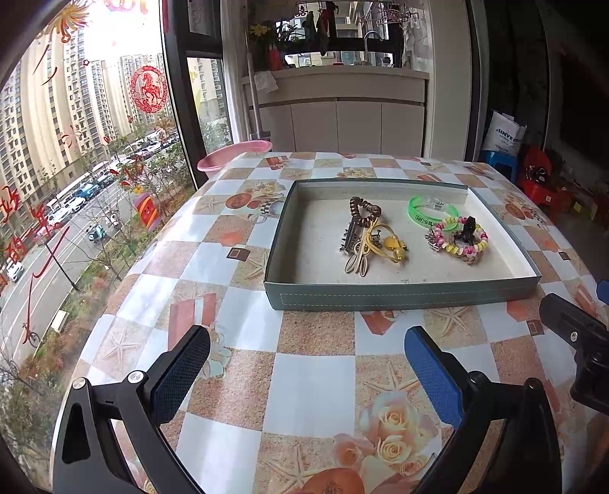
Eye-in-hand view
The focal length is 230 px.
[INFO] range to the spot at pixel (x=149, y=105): 69.3 cm
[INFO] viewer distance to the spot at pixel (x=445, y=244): 23.1 cm
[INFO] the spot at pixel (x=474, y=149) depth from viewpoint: 112.1 cm
